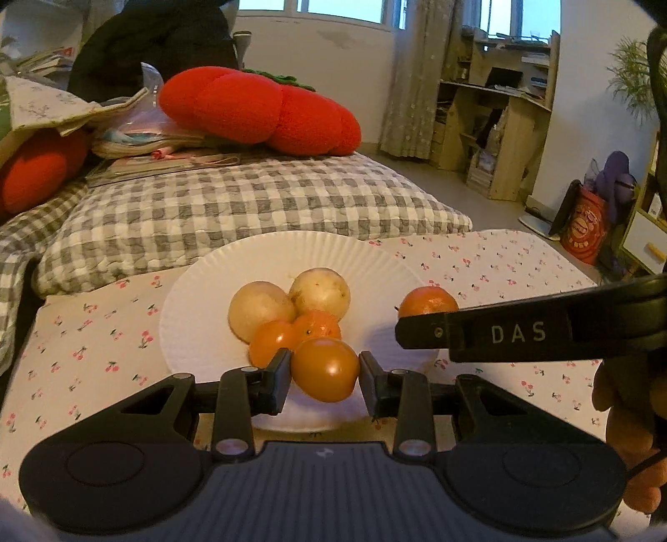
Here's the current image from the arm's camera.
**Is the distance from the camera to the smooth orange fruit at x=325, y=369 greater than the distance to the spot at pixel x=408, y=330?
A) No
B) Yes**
A)

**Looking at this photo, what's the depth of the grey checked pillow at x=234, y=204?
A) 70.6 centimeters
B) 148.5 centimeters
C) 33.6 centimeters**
C)

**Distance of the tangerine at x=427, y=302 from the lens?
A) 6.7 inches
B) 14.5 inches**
A)

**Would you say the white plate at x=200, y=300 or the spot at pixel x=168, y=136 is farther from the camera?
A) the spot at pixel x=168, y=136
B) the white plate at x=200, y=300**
A)

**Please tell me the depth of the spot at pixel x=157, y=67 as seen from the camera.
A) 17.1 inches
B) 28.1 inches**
B)

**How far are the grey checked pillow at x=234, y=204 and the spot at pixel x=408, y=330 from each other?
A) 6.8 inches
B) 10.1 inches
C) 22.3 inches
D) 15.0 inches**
B)

